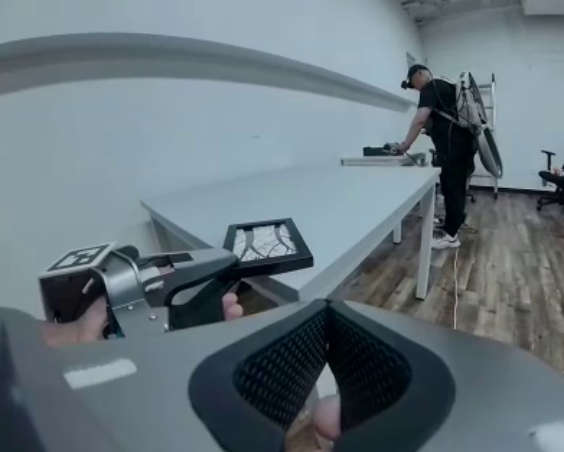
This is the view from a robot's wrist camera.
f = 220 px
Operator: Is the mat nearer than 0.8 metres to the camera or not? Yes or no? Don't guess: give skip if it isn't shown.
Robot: skip
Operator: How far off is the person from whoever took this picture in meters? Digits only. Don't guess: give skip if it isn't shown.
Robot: 1.208
